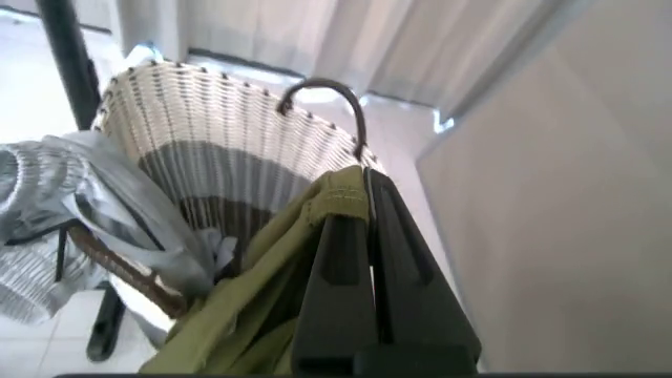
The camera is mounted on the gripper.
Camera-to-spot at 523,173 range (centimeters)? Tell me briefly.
Roughly 85.9 cm from the viewpoint.
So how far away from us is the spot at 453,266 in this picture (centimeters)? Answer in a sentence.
The camera is 100.2 cm from the spot at 453,266.
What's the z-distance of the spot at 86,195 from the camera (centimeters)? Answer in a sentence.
That's 26.7 cm.
